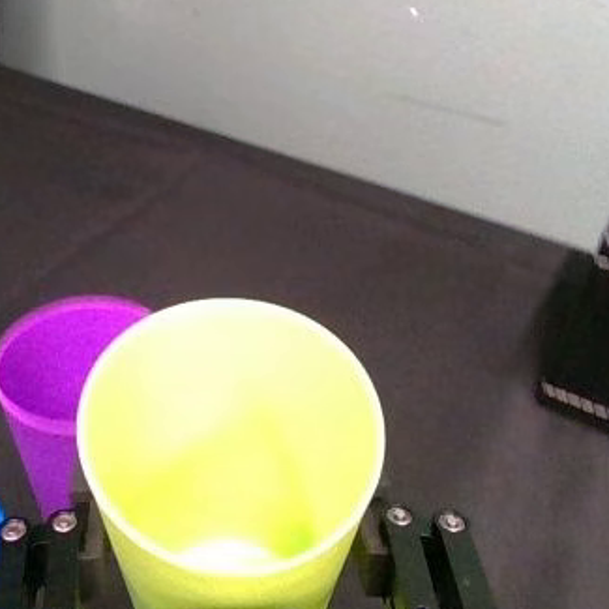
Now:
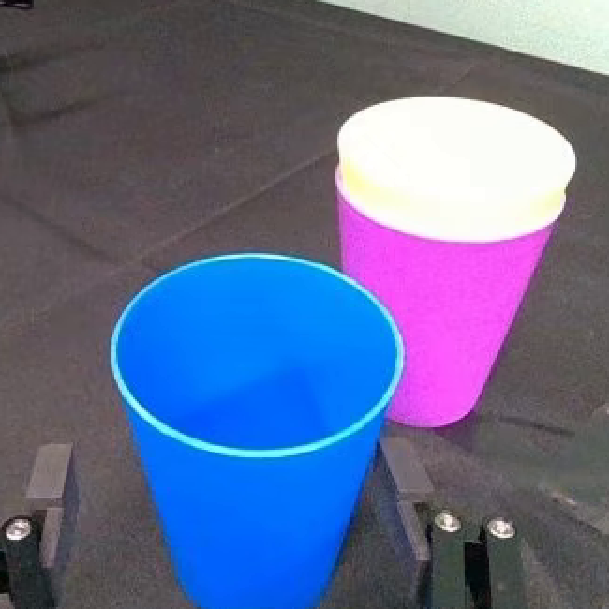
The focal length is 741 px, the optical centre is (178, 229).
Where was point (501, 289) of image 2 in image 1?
hidden
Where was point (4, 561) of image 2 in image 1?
on the gripper
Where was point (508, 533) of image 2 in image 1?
on the gripper
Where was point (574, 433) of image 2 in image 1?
hidden
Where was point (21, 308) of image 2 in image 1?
out of view
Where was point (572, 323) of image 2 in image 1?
hidden
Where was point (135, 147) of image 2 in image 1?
out of view
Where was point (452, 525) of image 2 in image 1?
on the gripper
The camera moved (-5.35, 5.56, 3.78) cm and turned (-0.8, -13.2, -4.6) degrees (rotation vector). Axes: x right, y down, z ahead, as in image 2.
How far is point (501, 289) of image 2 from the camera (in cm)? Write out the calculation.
Match in image 1: hidden, so can't triangulate
Depth ≈ 20.0 cm
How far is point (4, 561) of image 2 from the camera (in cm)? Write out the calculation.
Match in image 1: it moves with the camera, so can't triangulate
Depth ≈ 14.9 cm
